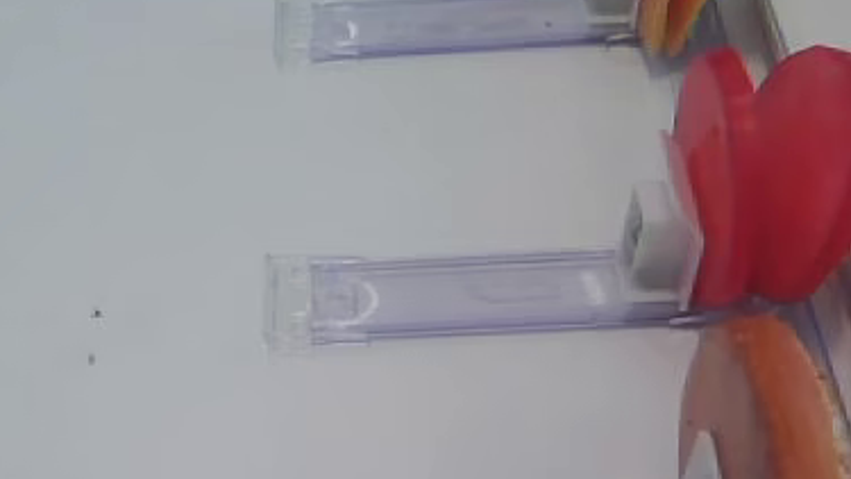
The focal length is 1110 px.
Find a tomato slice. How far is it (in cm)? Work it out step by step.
Location: (815, 101)
Edges: (809, 294), (815, 47)
Size in the image = √((815 − 809)² + (294 − 47)²) = 247 px
Actual size ≈ 7.5 cm
Distance from the camera = focal length × actual size ÷ size in the image = 1110 × 7.5 ÷ 247 = 33.7 cm
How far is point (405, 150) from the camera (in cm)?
43.8
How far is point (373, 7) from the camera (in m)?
0.49
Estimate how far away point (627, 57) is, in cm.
46.2
